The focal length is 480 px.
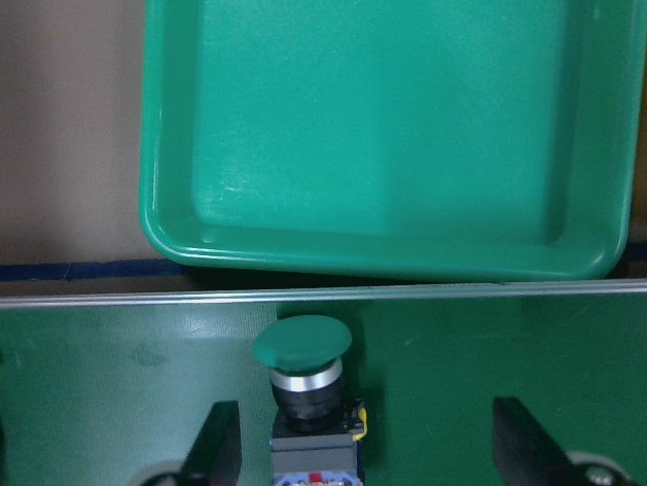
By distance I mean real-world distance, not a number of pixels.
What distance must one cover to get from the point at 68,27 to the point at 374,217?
20.7 cm

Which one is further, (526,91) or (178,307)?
(526,91)

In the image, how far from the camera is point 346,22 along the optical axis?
261 mm

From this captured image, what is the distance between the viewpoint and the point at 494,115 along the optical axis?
257 mm

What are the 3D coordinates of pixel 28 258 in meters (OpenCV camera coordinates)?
(-0.177, 0.010, 0.288)

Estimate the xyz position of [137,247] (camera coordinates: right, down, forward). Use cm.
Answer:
(-10.9, 0.3, 28.2)

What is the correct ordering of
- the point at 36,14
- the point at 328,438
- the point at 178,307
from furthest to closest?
the point at 36,14, the point at 178,307, the point at 328,438

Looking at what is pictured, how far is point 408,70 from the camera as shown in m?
0.260

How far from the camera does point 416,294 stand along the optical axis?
20.4cm

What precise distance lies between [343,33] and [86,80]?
149mm

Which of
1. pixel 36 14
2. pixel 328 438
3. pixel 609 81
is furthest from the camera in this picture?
pixel 36 14

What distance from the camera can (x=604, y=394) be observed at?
7.84 inches

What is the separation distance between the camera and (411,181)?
0.867ft

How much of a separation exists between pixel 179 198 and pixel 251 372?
109 mm

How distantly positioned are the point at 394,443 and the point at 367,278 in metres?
0.085

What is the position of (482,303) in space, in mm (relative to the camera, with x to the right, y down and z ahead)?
(67, 25, 201)

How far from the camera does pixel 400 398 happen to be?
0.207 metres

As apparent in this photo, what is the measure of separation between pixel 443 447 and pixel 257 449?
82mm

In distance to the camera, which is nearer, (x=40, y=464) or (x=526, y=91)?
(x=40, y=464)

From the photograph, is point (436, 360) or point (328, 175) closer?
point (436, 360)

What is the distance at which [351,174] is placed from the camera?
26.7cm

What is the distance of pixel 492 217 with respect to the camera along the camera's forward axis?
262mm

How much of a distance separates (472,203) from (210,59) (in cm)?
16.6
